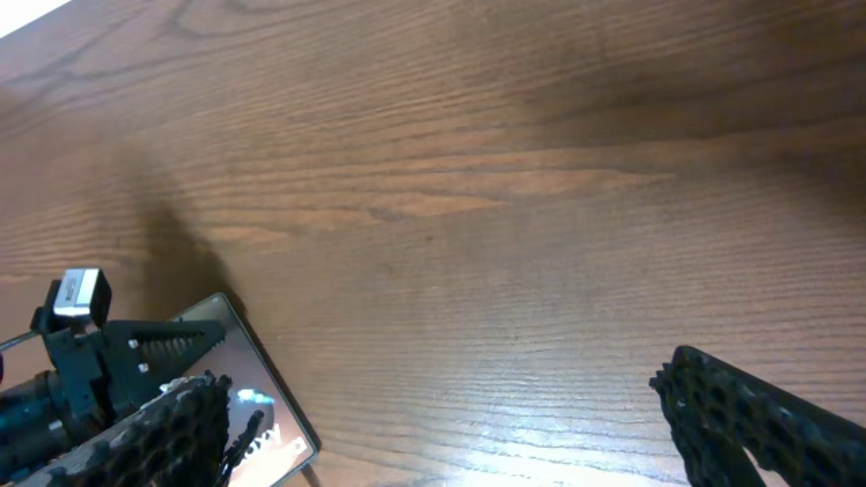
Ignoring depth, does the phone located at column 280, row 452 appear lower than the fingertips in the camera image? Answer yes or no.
Yes
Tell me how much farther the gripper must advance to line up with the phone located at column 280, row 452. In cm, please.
16.4
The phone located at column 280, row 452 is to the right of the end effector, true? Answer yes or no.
No
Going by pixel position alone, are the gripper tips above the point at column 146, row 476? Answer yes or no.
Yes
